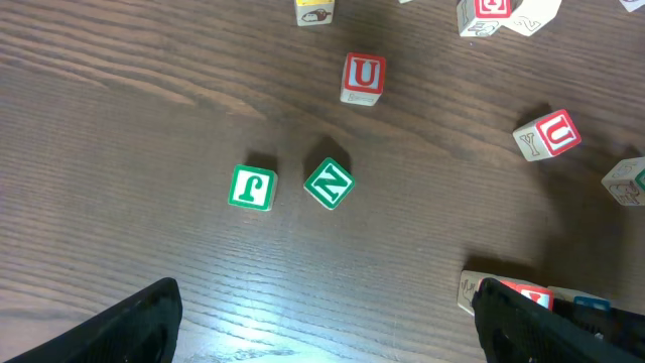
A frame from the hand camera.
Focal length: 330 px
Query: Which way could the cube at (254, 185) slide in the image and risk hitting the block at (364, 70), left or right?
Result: right
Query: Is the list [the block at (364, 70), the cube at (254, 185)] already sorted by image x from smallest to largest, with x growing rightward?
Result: no
